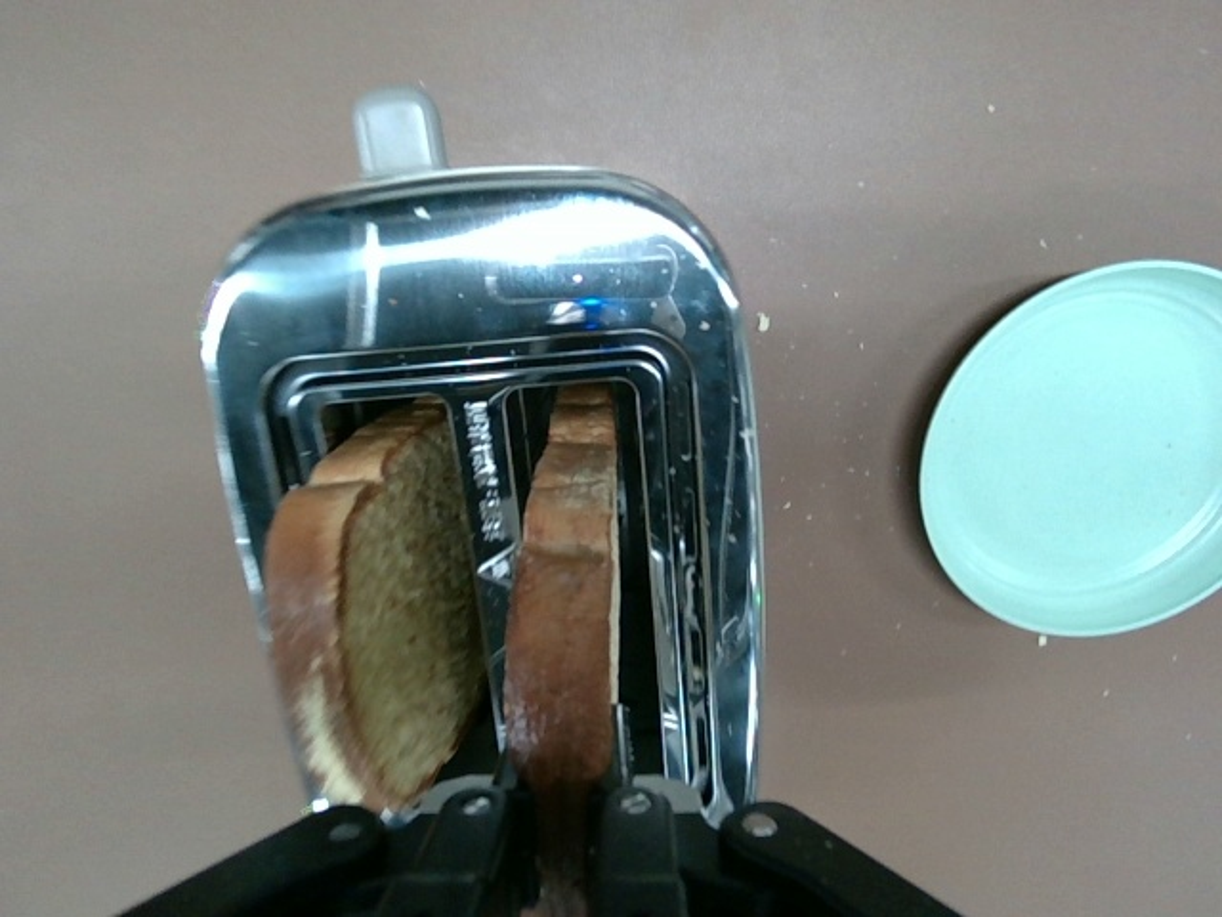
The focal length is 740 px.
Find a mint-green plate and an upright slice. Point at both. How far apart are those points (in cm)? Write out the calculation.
Mint-green plate: at (1089, 449), depth ~ 39.0 cm
Upright slice: at (569, 595), depth ~ 12.7 cm
Difference across the image ~ 26.1 cm
Depth difference = 39.0 - 12.7 = 26.3 cm
Straight-line distance = sqrt(difference across the image**2 + depth difference**2) = sqrt(26.1**2 + 26.3**2) = 37.1 cm
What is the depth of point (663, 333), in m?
0.194
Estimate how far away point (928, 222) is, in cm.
36.2
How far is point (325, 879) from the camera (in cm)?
10.2
